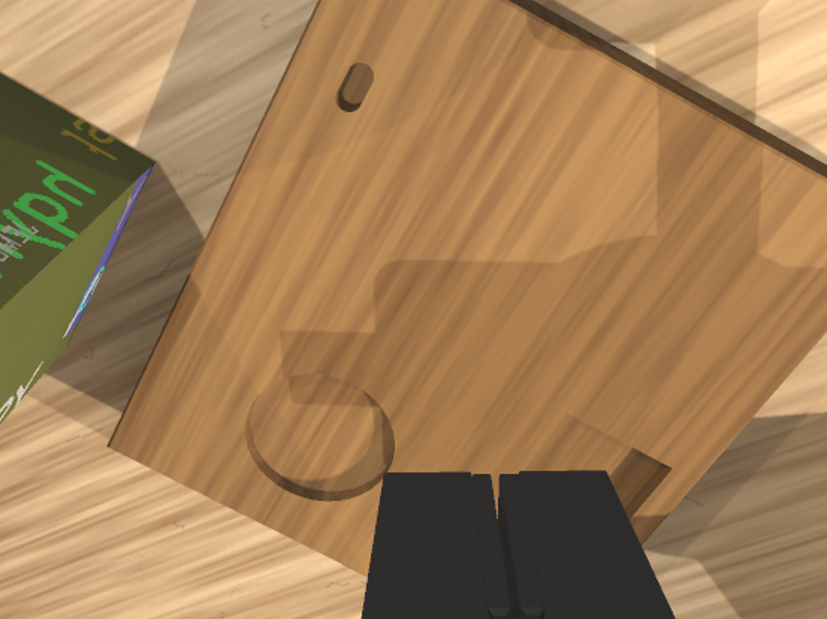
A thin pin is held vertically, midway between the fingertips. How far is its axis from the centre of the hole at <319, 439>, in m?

0.05 meters.

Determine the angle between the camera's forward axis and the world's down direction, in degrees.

28°.

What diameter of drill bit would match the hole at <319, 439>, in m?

0.03 meters.

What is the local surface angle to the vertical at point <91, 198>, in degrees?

0°.

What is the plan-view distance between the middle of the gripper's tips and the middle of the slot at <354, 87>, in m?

0.04 meters.

